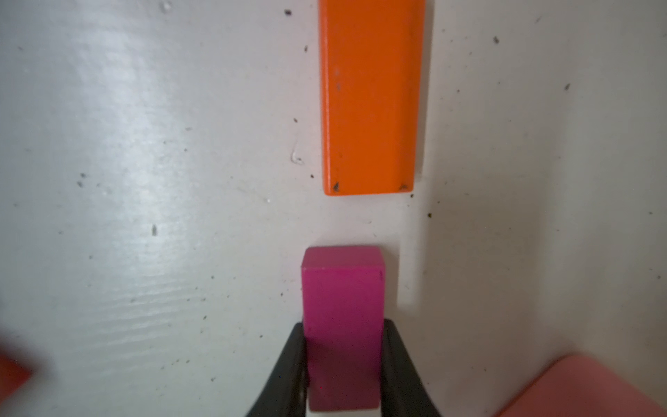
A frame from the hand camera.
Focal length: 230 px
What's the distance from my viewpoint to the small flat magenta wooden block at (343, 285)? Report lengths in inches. approx. 3.2 inches
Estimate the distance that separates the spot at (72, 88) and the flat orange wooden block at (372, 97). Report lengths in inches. approx. 3.4 inches
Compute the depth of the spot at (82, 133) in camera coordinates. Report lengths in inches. approx. 2.8 inches
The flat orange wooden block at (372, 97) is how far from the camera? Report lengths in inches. approx. 2.8 inches
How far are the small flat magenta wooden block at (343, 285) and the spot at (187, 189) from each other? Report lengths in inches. approx. 2.4 inches
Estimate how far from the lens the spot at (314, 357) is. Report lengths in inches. approx. 3.3 inches
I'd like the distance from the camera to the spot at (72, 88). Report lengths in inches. approx. 2.6 inches
